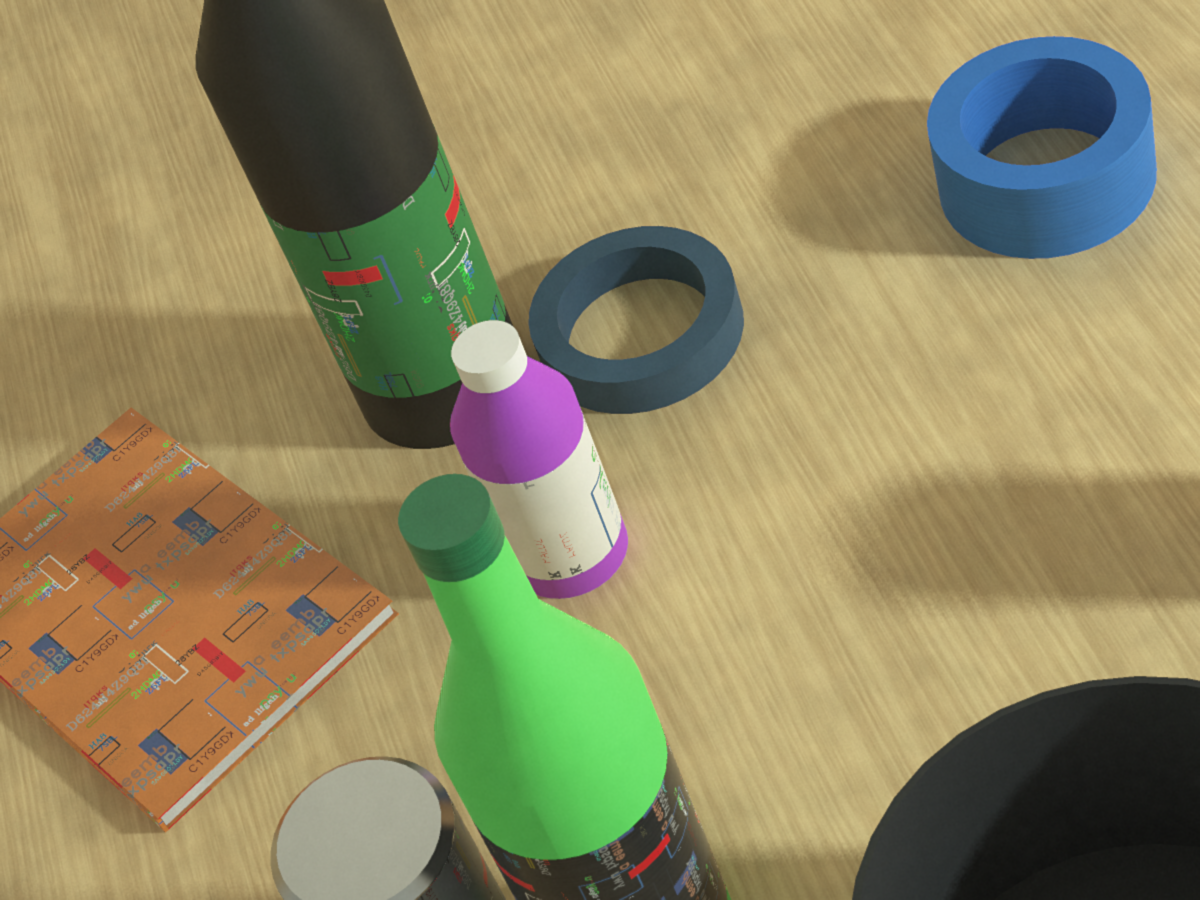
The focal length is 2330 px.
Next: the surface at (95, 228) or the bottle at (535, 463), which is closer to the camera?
The bottle at (535, 463).
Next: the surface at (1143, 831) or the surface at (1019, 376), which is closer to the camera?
The surface at (1143, 831).
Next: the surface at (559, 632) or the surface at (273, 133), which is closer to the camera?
The surface at (559, 632).
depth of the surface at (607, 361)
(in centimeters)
113.6 cm.
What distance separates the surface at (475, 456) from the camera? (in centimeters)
101.0 cm.
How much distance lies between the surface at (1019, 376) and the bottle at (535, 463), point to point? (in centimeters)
24.7 cm.
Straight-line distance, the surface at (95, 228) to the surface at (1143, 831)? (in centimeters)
70.9 cm.
